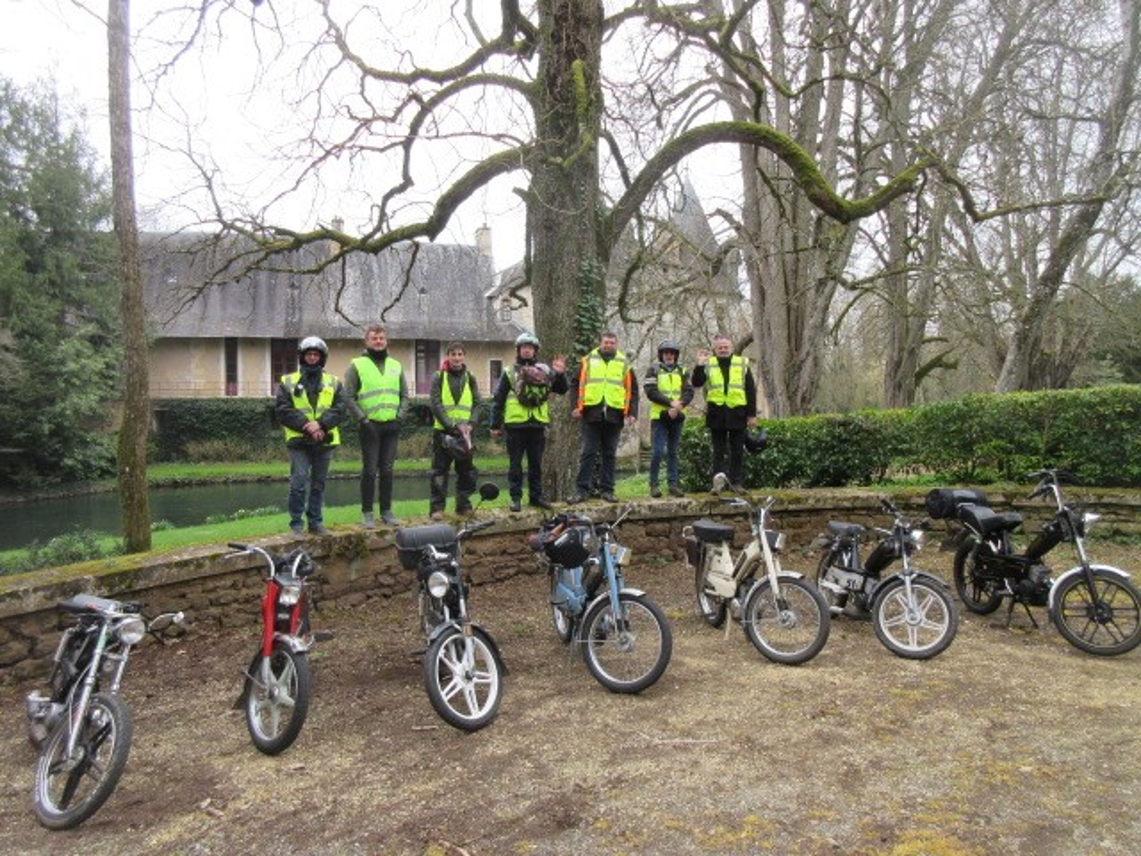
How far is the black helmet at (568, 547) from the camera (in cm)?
540.2
